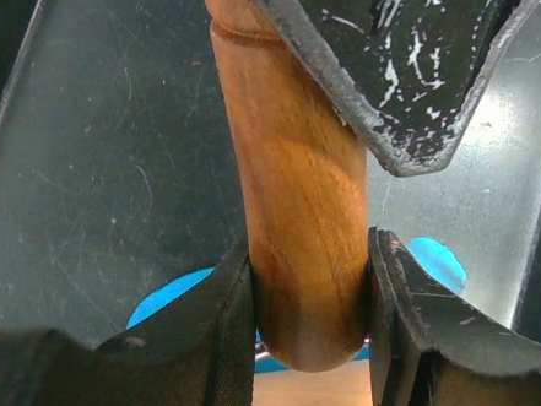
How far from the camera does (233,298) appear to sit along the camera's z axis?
0.100 meters

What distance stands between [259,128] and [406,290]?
0.043m

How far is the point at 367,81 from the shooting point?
0.076 m

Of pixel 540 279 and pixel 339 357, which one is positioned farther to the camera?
pixel 540 279

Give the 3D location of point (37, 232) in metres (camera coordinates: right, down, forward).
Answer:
(-0.085, 0.011, 0.204)

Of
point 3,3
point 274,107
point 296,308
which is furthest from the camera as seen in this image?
point 3,3

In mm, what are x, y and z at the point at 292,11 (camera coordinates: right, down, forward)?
(3, -23, 64)

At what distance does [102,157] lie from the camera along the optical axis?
0.671 feet

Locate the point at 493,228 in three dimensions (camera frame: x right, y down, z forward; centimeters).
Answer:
(9.0, 1.0, 20.5)

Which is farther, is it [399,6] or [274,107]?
[274,107]

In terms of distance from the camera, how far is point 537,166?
20.6 centimetres

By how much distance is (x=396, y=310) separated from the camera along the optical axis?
9.6 centimetres

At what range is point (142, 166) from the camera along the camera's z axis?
0.205 m

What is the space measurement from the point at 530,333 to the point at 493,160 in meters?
0.069

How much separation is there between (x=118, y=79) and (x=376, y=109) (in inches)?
5.86

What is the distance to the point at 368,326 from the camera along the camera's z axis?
0.417 feet

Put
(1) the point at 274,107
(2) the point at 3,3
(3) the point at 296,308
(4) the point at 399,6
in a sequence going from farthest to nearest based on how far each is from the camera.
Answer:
(2) the point at 3,3, (3) the point at 296,308, (1) the point at 274,107, (4) the point at 399,6

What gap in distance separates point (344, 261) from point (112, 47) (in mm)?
141

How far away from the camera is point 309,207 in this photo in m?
0.100

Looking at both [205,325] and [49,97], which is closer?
[205,325]

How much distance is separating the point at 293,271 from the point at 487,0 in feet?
0.207

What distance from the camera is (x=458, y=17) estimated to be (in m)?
0.073

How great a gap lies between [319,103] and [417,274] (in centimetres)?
4.8
